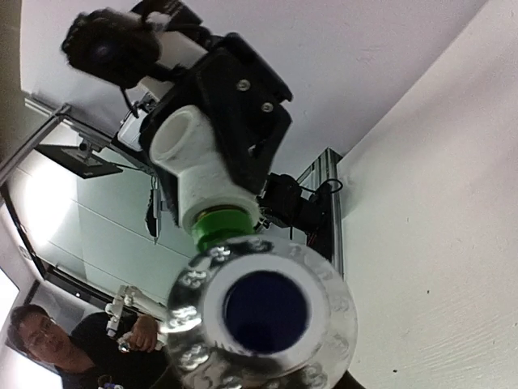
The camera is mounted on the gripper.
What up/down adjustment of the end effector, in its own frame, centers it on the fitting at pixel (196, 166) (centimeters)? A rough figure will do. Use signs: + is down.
-4
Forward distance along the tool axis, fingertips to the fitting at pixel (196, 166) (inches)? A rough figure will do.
2
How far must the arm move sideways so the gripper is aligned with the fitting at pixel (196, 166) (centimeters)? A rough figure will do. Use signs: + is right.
-3
